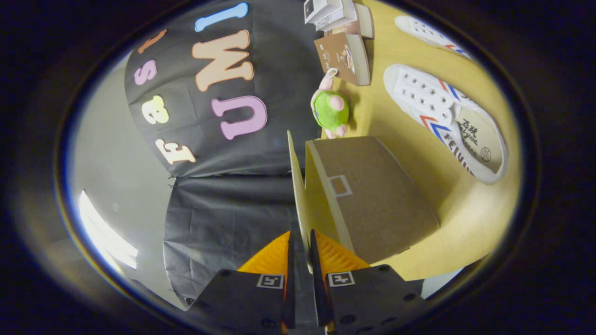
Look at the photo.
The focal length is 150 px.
- camera range to the surface at <287, 167>: 116.3 cm.
- the surface at <247, 245> distance from the storage box at <372, 200>: 84.2 cm.
- distance from camera to the storage box at <372, 200>: 20.3 cm.
- the surface at <419, 184> distance from the surface at <266, 127>: 87.2 cm.
- the surface at <247, 245> camera range: 77.3 cm.
- the surface at <365, 157> depth: 27.1 cm.
- the surface at <365, 157> ↔ the surface at <237, 167> distance: 106.9 cm.
